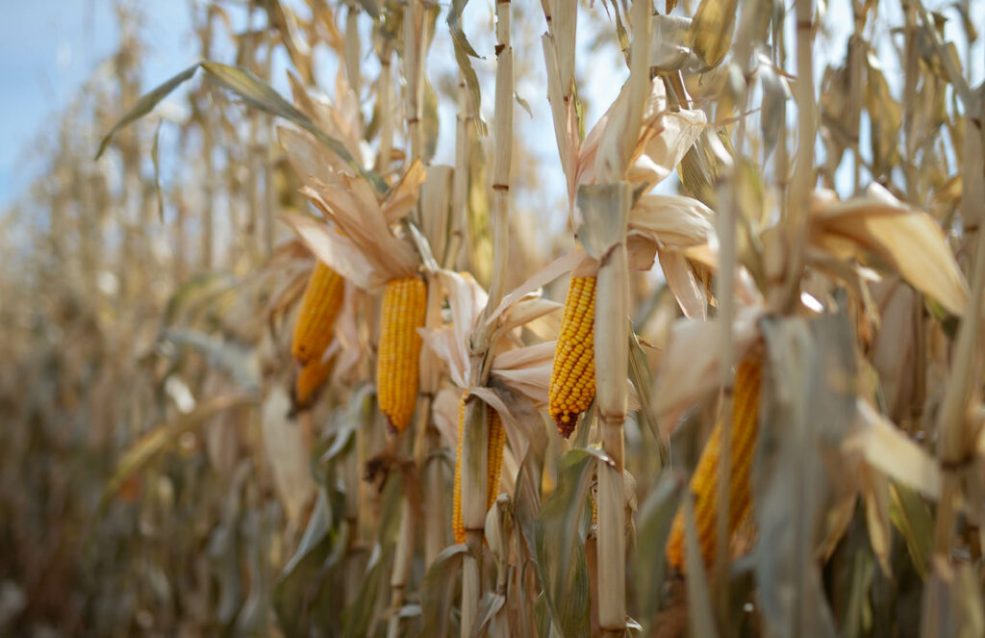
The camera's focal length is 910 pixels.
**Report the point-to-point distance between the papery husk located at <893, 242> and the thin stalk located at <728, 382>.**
roughly 18.3 cm

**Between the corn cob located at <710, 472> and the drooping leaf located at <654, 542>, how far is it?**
roughly 8.7 cm

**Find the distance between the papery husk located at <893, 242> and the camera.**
roughly 75.6 cm

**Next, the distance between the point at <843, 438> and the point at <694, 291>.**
roughly 33.2 cm

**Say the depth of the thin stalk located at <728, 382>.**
roughly 73.4 cm

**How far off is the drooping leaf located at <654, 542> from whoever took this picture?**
roughly 76.6 cm

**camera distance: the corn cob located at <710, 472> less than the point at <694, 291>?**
yes

